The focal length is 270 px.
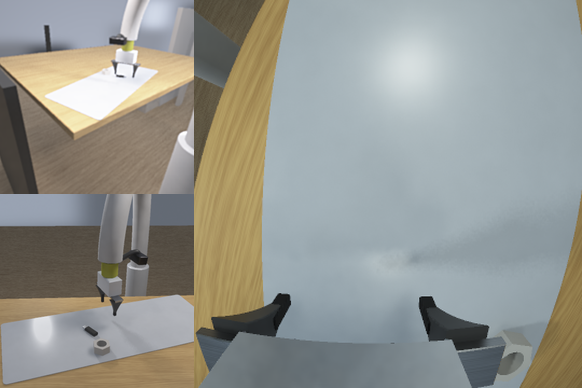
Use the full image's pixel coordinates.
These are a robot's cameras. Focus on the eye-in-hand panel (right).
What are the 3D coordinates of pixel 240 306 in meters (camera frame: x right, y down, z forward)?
(-0.115, 0.089, 0.180)

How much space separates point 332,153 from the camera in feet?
0.550

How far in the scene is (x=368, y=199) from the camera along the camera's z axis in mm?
172

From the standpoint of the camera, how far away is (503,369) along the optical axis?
0.595ft

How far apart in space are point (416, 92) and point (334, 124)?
2.21 inches

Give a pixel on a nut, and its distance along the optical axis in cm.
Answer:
[514, 359], 18.4 cm

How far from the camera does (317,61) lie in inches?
6.29

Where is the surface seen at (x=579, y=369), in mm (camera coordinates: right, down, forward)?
(218, 193, 208)

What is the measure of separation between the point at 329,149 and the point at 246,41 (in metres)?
0.105

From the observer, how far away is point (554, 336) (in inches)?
7.79

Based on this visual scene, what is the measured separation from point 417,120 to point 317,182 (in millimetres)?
75

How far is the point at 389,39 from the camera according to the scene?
0.525 feet

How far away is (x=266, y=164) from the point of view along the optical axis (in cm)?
16.6

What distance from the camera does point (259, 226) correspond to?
6.81 inches

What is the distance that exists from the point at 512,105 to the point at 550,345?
0.709ft
